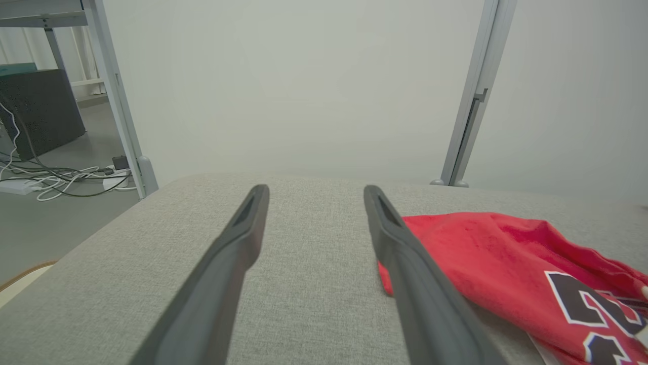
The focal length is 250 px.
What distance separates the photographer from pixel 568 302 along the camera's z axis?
7.09 inches

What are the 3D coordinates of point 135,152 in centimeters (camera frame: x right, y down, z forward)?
(-65.2, -8.3, 83.9)

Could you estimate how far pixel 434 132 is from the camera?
0.67 metres

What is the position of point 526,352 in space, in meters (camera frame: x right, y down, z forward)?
(0.156, 0.135, 0.182)

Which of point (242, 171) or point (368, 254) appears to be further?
point (242, 171)

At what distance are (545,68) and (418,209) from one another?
1.763 ft

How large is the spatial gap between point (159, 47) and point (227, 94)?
0.713ft

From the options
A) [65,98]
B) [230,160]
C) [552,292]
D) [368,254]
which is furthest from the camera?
[65,98]

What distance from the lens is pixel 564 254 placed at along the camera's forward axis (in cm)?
23.5

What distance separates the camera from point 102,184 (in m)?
1.09

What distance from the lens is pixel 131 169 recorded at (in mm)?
899

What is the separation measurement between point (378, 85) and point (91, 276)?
639 millimetres

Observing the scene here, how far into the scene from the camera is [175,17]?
2.033 feet

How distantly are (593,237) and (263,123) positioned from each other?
0.71m

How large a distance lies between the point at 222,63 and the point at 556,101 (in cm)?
85.9

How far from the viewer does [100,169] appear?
118.3 cm

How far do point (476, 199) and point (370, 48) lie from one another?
1.393 ft

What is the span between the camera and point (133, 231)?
316 millimetres

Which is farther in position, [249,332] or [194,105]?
[194,105]

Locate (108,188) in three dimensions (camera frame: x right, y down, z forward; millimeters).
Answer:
(-952, 50, 1061)

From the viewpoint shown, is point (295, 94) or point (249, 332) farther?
point (295, 94)

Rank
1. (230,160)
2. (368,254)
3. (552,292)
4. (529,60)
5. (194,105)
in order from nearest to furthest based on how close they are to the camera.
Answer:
(552,292) < (368,254) < (529,60) < (194,105) < (230,160)

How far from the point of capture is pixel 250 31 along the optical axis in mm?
615
